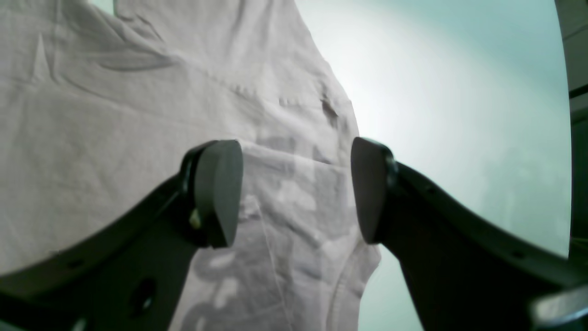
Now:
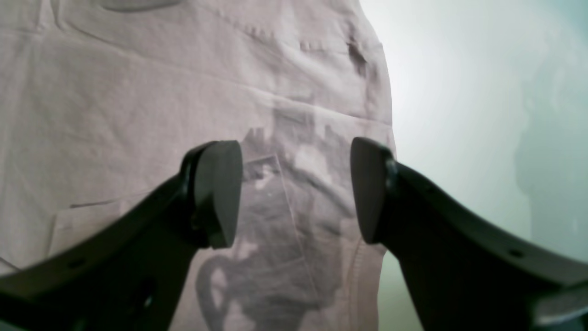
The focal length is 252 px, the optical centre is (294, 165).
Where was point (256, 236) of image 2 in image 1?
[236, 281]
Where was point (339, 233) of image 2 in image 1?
[317, 277]
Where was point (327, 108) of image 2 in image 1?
[304, 156]
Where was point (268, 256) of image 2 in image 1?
[247, 302]
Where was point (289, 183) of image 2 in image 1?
[269, 227]
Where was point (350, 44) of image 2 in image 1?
[323, 100]
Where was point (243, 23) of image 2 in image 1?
[228, 82]
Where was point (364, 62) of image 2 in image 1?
[335, 116]
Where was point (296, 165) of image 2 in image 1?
[275, 210]
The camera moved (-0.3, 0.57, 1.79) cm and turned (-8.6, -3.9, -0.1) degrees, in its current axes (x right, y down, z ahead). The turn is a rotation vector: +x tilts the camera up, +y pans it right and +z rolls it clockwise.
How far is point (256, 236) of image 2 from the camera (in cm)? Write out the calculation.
Match in image 1: (236, 281)
Lens distortion: small
Without the rotation = (236, 281) rotated by (8.6, 3.9, 0.1) degrees = (256, 237)
Shift in y = 237 - 236 = 1 px, too small to triangulate
Estimated depth ≈ 21.5 cm
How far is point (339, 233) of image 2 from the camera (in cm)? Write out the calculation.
Match in image 1: (317, 277)
Lens distortion: small
Without the rotation = (317, 277) rotated by (8.6, 3.9, 0.1) degrees = (333, 235)
Shift in x = 333 - 339 = -6 px, too small to triangulate
Estimated depth ≈ 23.4 cm
